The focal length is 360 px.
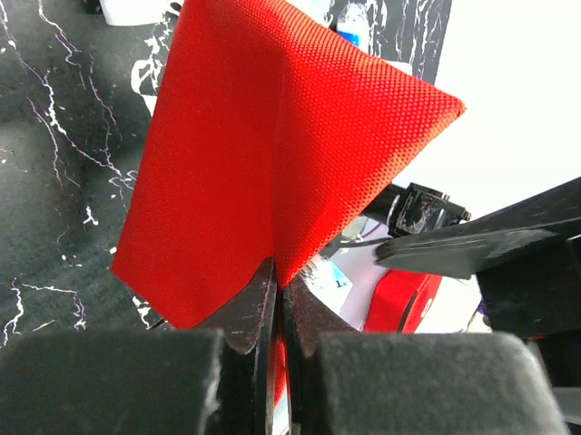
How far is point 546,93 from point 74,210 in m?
0.672

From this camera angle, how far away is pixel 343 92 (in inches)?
4.05

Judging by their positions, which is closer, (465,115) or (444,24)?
(444,24)

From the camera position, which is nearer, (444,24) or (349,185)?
(349,185)

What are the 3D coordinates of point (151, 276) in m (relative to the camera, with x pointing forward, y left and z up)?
(0.180, 0.067, -0.029)

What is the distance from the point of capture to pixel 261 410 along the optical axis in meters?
0.064

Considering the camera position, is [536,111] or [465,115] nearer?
[536,111]

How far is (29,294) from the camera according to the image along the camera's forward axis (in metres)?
0.225

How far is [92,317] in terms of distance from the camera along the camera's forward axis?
0.268m

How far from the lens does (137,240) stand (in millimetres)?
177

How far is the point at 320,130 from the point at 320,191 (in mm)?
18

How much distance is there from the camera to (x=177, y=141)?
152mm

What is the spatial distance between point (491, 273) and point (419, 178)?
62.4cm

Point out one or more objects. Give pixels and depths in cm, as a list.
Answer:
- red fabric pouch (273,136): 12.2 cm

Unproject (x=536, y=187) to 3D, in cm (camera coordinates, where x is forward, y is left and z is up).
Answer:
(65.3, -46.8, 6.1)

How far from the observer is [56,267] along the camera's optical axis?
231mm

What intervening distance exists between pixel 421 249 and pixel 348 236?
1.451ft

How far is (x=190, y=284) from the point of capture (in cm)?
16.7
